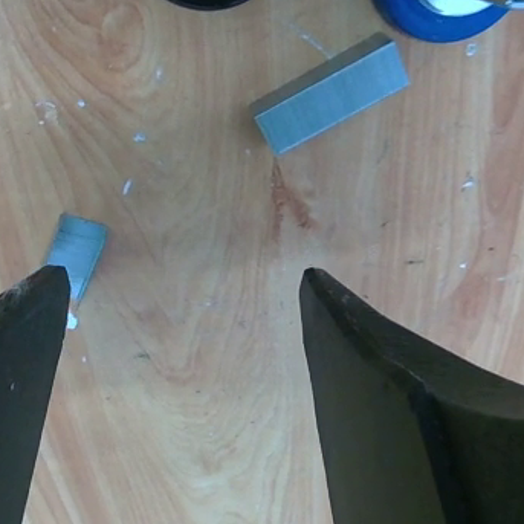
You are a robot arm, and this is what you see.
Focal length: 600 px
- Before I go further, how long is the small grey bar seen at (367, 72)? Measure in mm. Reply in plain English.
- Based on the photo, the length of the small grey bar seen at (367, 72) is estimated at 36 mm.
- Would a ruler show the small grey bar seen at (367, 72) as wider than 30 mm? (Y/N)
- N.
- distance from camera to the small grey bar seen at (367, 72)? Measure in mm. Reply in plain English.
- The distance between the lens and the small grey bar seen at (367, 72) is 138 mm.
